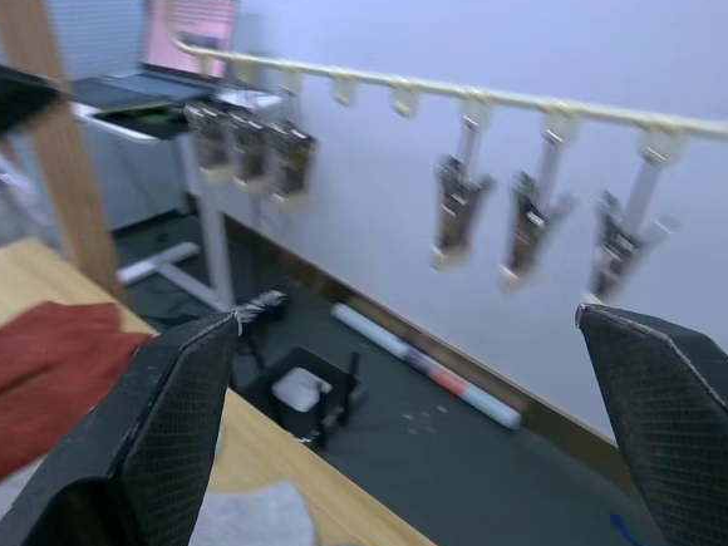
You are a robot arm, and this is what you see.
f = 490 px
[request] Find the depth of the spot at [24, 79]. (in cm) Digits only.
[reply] 22.9
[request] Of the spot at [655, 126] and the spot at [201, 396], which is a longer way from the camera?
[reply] spot at [655, 126]
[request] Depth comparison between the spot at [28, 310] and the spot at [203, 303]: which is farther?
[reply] spot at [203, 303]
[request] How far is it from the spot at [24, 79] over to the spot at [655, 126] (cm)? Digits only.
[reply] 27.7
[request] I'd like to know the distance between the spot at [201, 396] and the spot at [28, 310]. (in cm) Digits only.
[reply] 48.5
